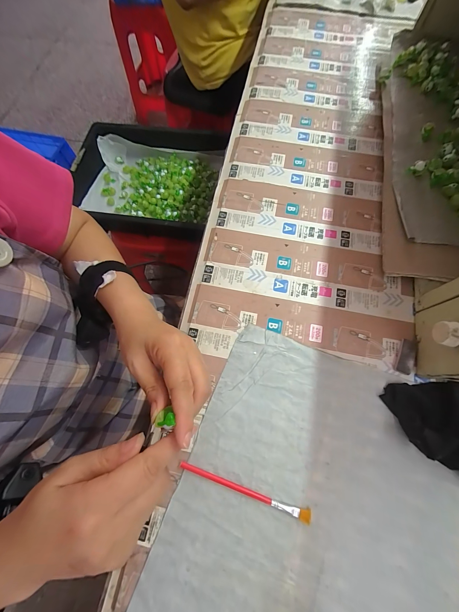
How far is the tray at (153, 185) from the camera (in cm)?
68.3
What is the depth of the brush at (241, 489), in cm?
27.5
